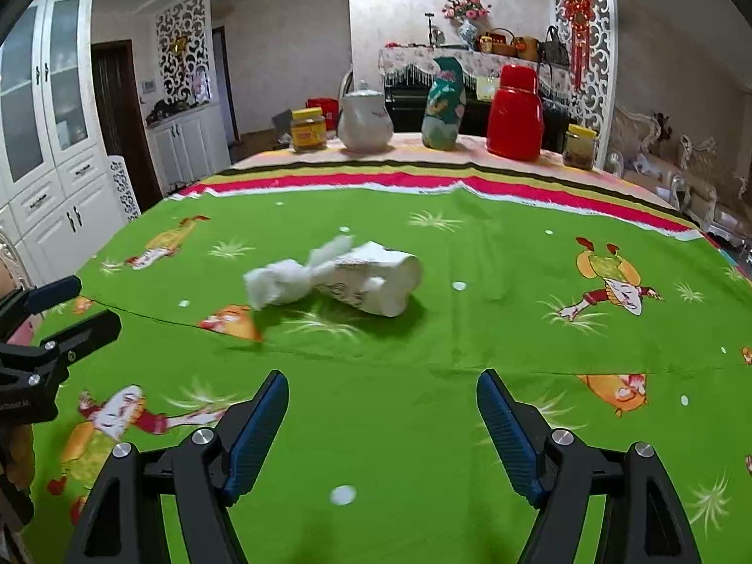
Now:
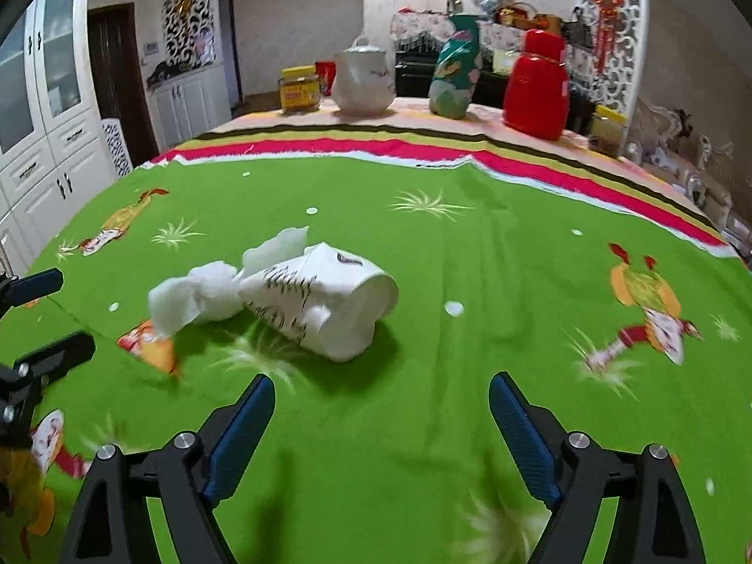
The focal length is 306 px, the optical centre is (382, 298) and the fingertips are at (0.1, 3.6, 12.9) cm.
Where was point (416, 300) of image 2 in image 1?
[432, 282]
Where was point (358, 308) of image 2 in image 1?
[400, 281]
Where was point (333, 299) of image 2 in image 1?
[385, 272]
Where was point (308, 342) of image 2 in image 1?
[364, 307]
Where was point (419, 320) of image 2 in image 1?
[436, 294]
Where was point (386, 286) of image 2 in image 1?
[416, 266]
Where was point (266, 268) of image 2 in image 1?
[332, 259]
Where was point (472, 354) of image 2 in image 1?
[475, 311]
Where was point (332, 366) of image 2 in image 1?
[384, 320]
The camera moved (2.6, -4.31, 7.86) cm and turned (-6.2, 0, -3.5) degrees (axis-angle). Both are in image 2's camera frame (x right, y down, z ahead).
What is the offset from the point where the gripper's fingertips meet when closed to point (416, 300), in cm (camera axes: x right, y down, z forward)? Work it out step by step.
Same point in image 1: (432, 282)
Lens distortion: small
Corrected for the turn = (432, 282) rotated by (6.2, 0, 3.5) degrees = (434, 252)
Shift in y = 252 − 300 = -48 px
Pixels from centre = 252 − 298 = -46 px
Depth = (focal length × move down − pixels from centre × move ahead) / shift = (306 × (-4.31) − (-46) × 7.86) / (-48) = (-1318.86 − (-361.56)) / (-48) = -957.3 / (-48) = 19.9 cm
Right of the camera = (x − centre x) × depth / focal length = (416 − 382) × 19.9 / 306 = 2.2 cm
Down from the camera = (y − centre y) × depth / focal length = (300 − 298) × 19.9 / 306 = 0.1 cm
Offset = (right, down, depth) − fingertips = (2.2, 0.1, 19.9) − (0.1, 3.6, 12.9) = (2.1, -3.5, 7.0) cm
Would the fingertips close on that exact spot? no
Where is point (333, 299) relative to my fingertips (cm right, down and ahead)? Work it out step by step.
Same point in image 1: (385, 272)
Lens distortion: small
Corrected for the turn = (385, 272) rotated by (6.2, 0, 3.5) degrees = (388, 238)
Shift in y = 238 − 299 = -61 px
Pixels from centre = 238 − 298 = -60 px
Depth = (focal length × move down − pixels from centre × move ahead) / shift = (306 × (-4.31) − (-60) × 7.86) / (-61) = (-1318.86 − (-471.6)) / (-61) = -847.26 / (-61) = 13.9 cm
Right of the camera = (x − centre x) × depth / focal length = (333 − 382) × 13.9 / 306 = -2.2 cm
Down from the camera = (y − centre y) × depth / focal length = (299 − 298) × 13.9 / 306 = 0.0 cm
Offset = (right, down, depth) − fingertips = (-2.2, 0.0, 13.9) − (0.1, 3.6, 12.9) = (-2.3, -3.6, 1.0) cm
Would the fingertips close on that exact spot? no
